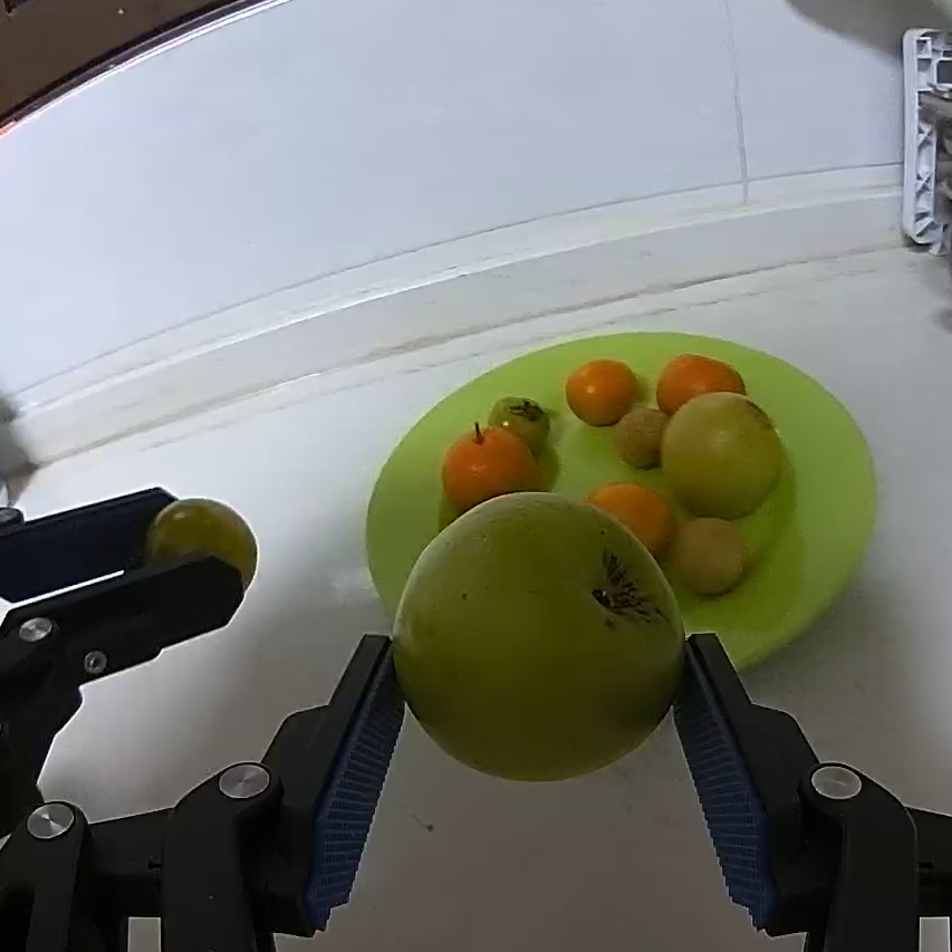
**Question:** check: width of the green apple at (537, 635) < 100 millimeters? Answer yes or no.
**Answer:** Yes.

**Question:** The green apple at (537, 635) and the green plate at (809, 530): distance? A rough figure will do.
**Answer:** Approx. 189 millimeters.

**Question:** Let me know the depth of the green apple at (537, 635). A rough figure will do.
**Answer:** Approx. 92 millimeters.

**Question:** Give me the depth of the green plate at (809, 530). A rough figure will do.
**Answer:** Approx. 250 millimeters.

